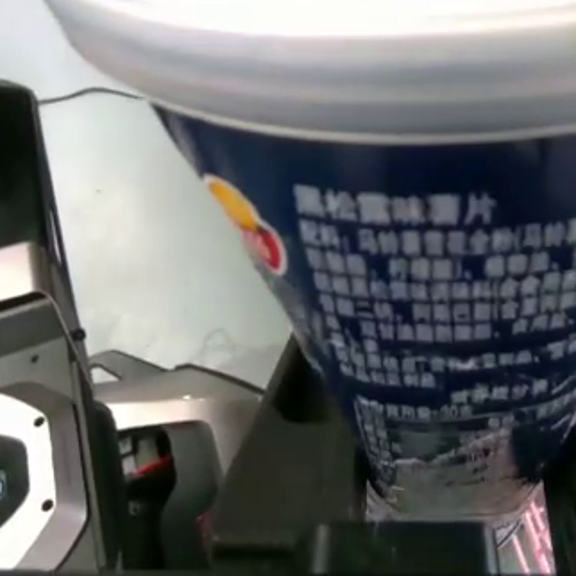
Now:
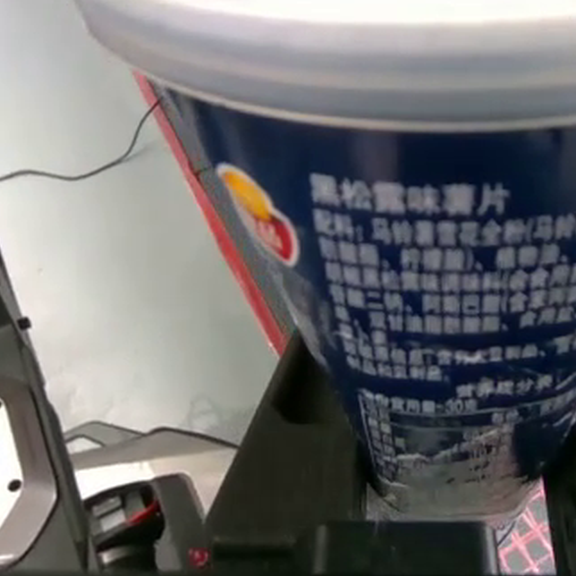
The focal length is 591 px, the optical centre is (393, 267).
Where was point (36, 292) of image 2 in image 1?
[92, 214]
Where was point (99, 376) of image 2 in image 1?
[144, 307]
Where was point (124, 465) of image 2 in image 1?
[140, 405]
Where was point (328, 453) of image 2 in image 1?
on the gripper
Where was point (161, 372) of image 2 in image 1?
[210, 309]
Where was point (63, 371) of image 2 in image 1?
[109, 298]
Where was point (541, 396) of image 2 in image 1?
on the gripper
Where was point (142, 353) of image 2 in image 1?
[191, 286]
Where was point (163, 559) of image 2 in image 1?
[171, 520]
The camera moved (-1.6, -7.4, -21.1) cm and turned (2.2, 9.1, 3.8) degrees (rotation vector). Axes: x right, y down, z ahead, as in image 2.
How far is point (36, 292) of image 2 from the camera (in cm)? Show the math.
Same point in image 1: (92, 214)
Lens distortion: small
With the camera's turn undone = (92, 214) rotated by (-2.2, -9.1, -3.8) degrees = (-39, 258)
Shift in x = -39 - 36 = -75 px
Pixels from centre = -39 - 393 = -432 px
Depth = (focal length * move right - pixels from centre * move ahead) / shift = (591 * (-1.6) - (-432) * (-21.1)) / (-75) = (-945.6 - 9115.2) / (-75) = -10060.8 / (-75) = 134.1 cm
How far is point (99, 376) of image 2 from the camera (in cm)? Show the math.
Same point in image 1: (144, 307)
Lens distortion: small
With the camera's turn undone = (144, 307) rotated by (-2.2, -9.1, -3.8) degrees = (28, 356)
Shift in x = 28 - 99 = -71 px
Pixels from centre = 28 - 393 = -365 px
Depth = (focal length * move right - pixels from centre * move ahead) / shift = (591 * (-1.6) - (-365) * (-21.1)) / (-71) = (-945.6 - 7701.5) / (-71) = -8647.1 / (-71) = 121.8 cm
